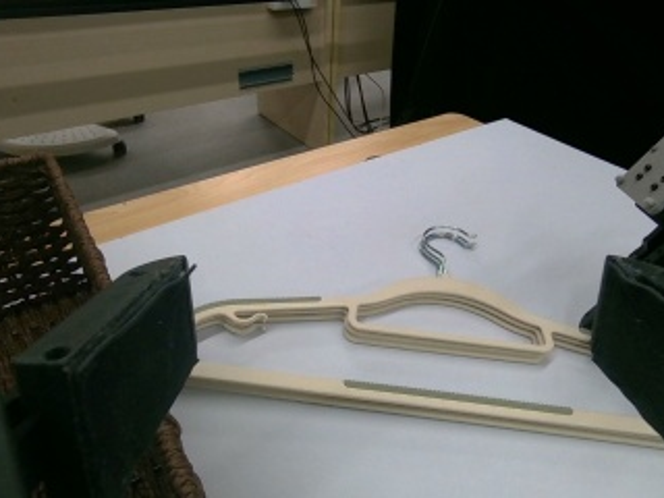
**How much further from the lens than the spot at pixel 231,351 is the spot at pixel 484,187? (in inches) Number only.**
8.1

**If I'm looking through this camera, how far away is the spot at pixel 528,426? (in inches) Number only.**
11.4

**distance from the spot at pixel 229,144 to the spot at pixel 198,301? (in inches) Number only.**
66.8

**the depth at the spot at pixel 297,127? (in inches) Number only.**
80.0

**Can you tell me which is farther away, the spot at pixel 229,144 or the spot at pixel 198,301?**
spot at pixel 229,144

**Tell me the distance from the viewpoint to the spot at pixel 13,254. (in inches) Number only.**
12.9

